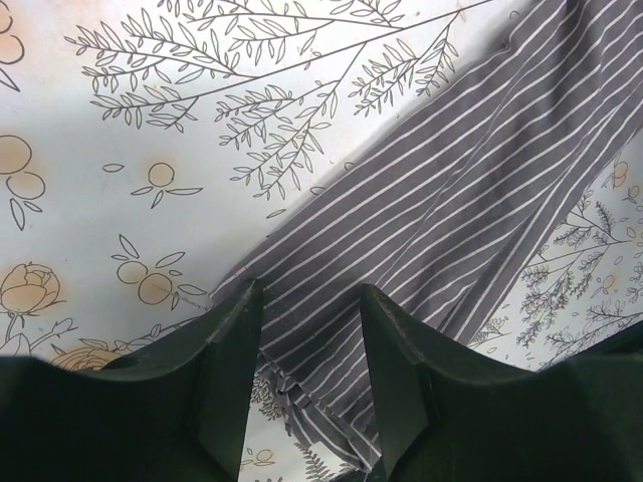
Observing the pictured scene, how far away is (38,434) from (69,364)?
128mm

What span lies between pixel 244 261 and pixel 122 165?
5.4 cm

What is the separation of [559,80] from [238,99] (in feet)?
0.439

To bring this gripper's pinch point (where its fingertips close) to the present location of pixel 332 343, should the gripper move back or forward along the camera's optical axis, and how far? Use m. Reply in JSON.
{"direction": "forward", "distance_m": 0.019}

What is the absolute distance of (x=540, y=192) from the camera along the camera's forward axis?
0.579ft

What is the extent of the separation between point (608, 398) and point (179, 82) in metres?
0.130

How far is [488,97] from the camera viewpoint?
156 millimetres

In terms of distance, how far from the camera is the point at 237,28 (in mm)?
124

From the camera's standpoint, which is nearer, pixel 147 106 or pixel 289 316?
pixel 147 106

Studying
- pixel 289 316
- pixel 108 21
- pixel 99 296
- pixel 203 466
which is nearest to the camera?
pixel 203 466

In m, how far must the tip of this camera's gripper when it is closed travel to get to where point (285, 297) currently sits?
0.013

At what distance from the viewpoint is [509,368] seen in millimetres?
77

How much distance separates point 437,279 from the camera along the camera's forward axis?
176mm

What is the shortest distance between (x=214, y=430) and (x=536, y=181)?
0.165 m

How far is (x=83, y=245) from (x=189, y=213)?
3.6cm

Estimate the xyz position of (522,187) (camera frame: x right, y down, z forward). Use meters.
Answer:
(0.093, -0.025, 0.173)

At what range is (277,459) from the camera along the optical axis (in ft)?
0.628

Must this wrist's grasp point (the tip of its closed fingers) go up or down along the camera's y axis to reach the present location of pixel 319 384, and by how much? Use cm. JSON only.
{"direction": "down", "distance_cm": 4.3}

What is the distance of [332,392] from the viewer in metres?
0.175

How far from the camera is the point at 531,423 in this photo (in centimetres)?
4.0

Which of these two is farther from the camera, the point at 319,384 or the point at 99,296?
the point at 319,384

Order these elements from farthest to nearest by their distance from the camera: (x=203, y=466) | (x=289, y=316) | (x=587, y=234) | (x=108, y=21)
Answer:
(x=587, y=234) → (x=289, y=316) → (x=108, y=21) → (x=203, y=466)

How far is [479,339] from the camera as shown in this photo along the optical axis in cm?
21.1

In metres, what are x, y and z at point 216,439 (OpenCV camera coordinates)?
(-0.020, 0.041, 0.082)

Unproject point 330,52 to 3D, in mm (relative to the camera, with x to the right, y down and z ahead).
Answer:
(6, -67, 136)

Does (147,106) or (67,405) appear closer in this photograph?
(67,405)

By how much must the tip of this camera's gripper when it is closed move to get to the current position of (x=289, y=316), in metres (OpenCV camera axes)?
(-0.008, 0.011, 0.010)
